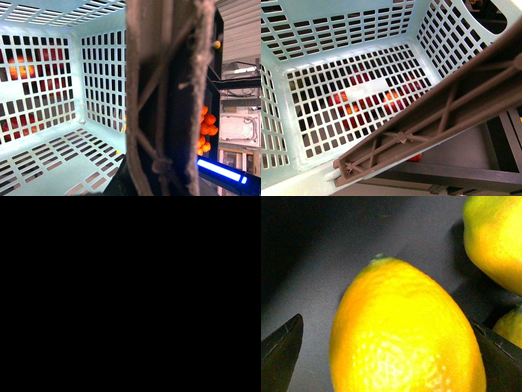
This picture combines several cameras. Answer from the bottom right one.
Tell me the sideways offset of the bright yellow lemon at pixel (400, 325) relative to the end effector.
My estimate is 0.3 cm right.
